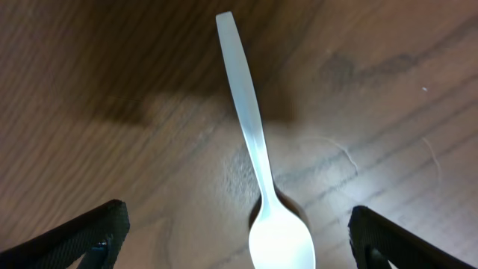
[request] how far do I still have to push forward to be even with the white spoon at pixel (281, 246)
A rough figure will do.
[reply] 4 centimeters
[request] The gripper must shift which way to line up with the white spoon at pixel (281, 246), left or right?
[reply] Right
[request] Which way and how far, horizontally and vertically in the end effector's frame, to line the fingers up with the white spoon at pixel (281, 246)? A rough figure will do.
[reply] 3 centimeters to the right, 6 centimeters down
